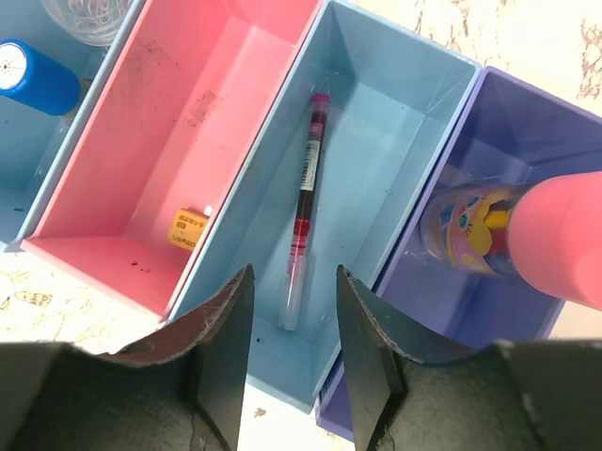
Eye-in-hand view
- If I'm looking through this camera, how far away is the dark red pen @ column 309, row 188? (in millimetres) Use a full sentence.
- In camera coordinates, the dark red pen @ column 309, row 188 has a depth of 221 millimetres.
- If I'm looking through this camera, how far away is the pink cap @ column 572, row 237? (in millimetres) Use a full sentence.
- In camera coordinates, the pink cap @ column 572, row 237 has a depth of 99 millimetres.
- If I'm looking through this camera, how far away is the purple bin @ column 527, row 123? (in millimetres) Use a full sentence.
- In camera coordinates, the purple bin @ column 527, row 123 has a depth of 177 millimetres.
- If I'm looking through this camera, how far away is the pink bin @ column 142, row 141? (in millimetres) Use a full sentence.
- In camera coordinates, the pink bin @ column 142, row 141 has a depth of 209 millimetres.
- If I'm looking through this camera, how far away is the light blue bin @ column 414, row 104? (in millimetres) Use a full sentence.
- In camera coordinates, the light blue bin @ column 414, row 104 has a depth of 218 millimetres.
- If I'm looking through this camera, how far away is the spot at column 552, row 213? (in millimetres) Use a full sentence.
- In camera coordinates, the spot at column 552, row 213 has a depth of 107 millimetres.
